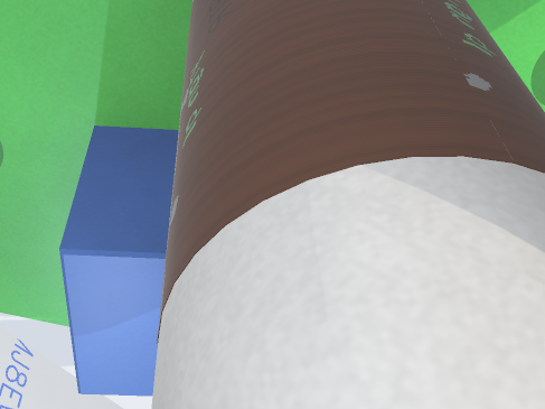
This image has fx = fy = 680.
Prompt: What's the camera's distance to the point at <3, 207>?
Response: ~15.5 centimetres

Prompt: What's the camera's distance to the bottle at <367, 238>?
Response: ~4.4 centimetres

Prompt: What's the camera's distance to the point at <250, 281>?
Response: ~4.6 centimetres

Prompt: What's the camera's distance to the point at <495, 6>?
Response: ~13.1 centimetres

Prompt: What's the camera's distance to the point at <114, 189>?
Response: ~12.5 centimetres

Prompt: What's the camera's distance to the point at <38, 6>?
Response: ~12.6 centimetres

